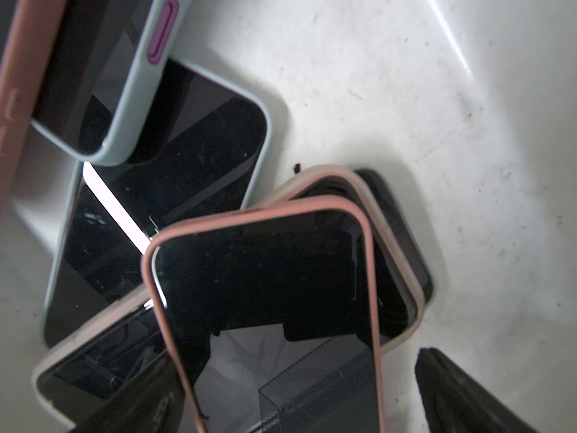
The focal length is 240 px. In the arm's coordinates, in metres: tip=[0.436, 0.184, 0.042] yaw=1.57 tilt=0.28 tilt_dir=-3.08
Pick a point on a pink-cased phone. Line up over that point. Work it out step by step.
Pink-cased phone: at (36, 20)
Going straight down, the gripper lands at: (304, 313)
Gap right in the image ≈ -0.090 m
Gap up in the image ≈ 0.113 m
Image right, in the arm's axes = (cos(yaw), sin(yaw)) = (cos(1.57), sin(1.57)) = (0.001, 1.000)
Image up, in the arm's axes = (-sin(yaw), cos(yaw)) = (-1.000, 0.001)
Move = gap right × image right + gap up × image up = -0.090 × (0.001, 1.000) + 0.113 × (-1.000, 0.001) = (-0.113, -0.090) m
Goal = tip + move = (0.436, 0.184) + (-0.113, -0.090) = (0.323, 0.094) m
Distance to move = √((-0.113)² + (-0.090)²) = 0.144 m
Already lined up (within 0.02 m)? 0.144 ≥ 0.02, so no
